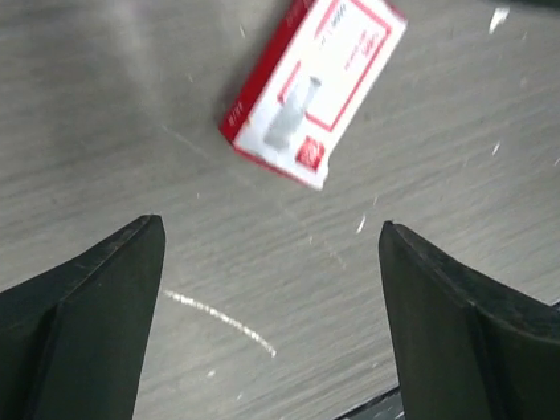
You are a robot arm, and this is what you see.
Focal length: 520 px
Operator: How far are the pincers' tips from the red-and-white cardboard box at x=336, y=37?
Robot: 0.070m, roughly.
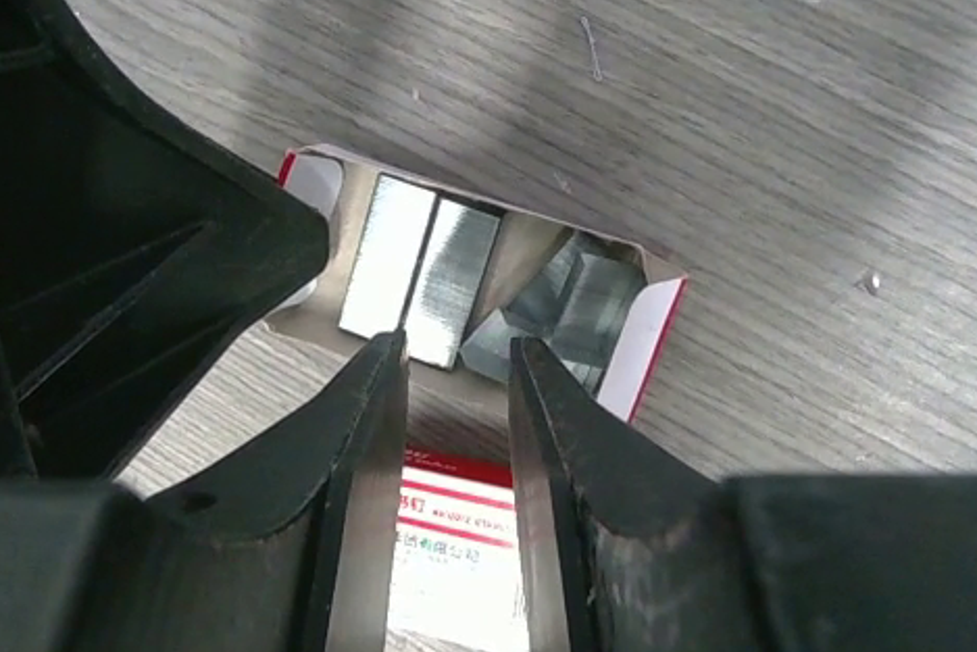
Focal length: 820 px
Operator: How far are the pincers' tips from the red-and-white cardboard box at x=459, y=563?
Robot: 0.054m, roughly.
